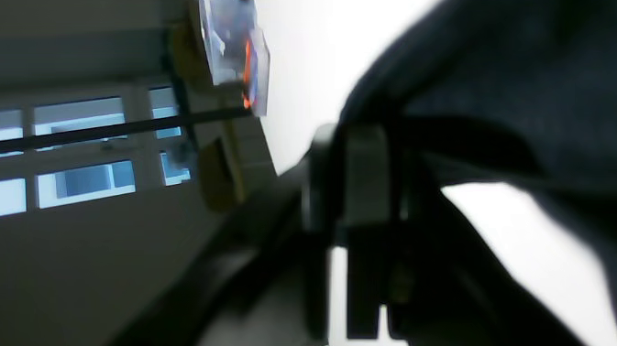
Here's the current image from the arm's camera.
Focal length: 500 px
1. Work out whether the spot at (22, 244) or the spot at (47, 107) is the more distant one. Reply in plain English.
Looks like the spot at (47, 107).
2. Guess how far the spot at (5, 105) is from the lens. Give it in metres. Reply in plain English.
I'd say 2.84 m.
3. Which is the far one, the spot at (218, 192) or the spot at (76, 41)? Reply in plain English.
Looks like the spot at (76, 41).
4. please estimate depth for the spot at (114, 221)
Give it in metres. Reply in plain English.
The depth is 2.23 m.
5. Estimate the distance that separates the spot at (218, 192) and the spot at (76, 41). Give it in metres. Reply in plain English.
1.15 m or so.
6. Camera-to-spot at (41, 197) range? Give it in metres. Reply in plain English.
That's 2.64 m.
